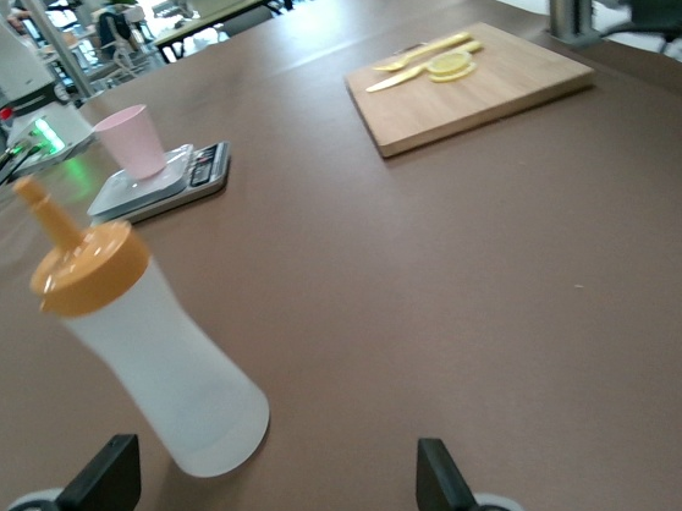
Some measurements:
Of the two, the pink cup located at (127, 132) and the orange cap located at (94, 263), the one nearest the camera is the orange cap.
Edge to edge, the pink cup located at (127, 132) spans 67 mm.
